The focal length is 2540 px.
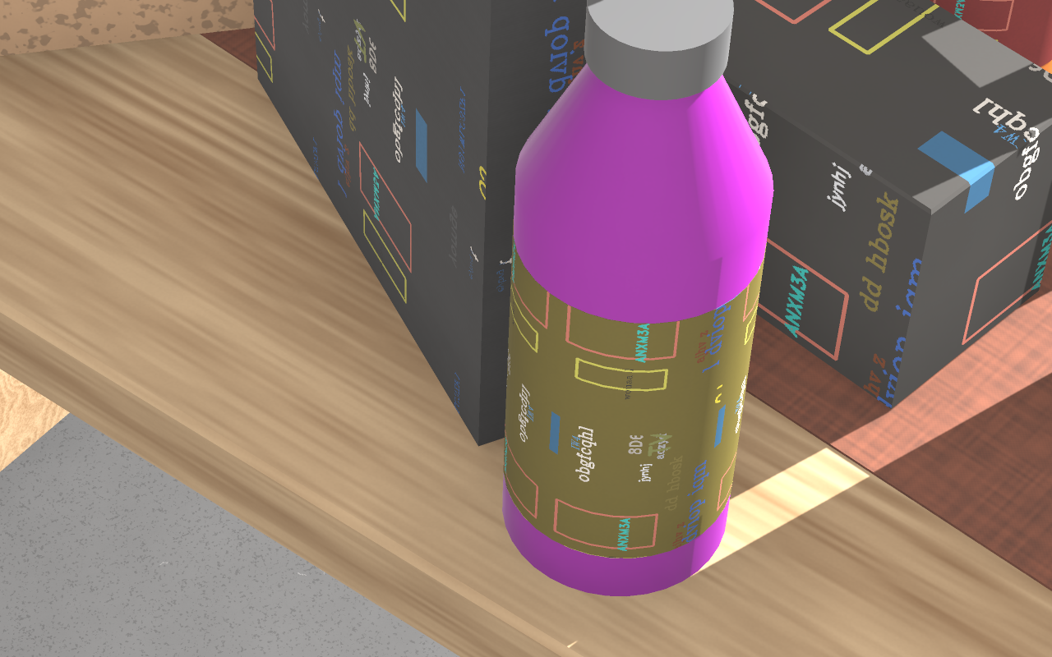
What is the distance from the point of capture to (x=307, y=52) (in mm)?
682

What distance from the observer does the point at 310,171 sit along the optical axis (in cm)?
71.5

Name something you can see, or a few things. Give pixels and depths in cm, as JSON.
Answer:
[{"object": "bottle", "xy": [633, 303], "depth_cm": 54.1}]

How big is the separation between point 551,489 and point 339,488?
67 mm

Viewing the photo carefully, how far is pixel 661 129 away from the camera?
523 mm

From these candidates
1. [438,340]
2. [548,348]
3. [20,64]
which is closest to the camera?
[548,348]

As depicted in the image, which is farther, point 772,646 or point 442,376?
point 442,376

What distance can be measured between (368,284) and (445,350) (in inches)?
1.90

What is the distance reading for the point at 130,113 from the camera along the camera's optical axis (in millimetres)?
730

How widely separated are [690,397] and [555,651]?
0.079 metres

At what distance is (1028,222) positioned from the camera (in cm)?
65.7

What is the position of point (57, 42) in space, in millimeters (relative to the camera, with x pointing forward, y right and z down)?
(745, -138, -84)

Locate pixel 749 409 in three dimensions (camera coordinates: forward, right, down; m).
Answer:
(0.659, 0.058, 0.021)

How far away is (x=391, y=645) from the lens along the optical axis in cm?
153.4

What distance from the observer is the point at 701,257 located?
53.5 cm

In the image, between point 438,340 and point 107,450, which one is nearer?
point 438,340

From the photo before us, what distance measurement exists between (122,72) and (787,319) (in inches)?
8.37

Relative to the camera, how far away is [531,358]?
0.572 m
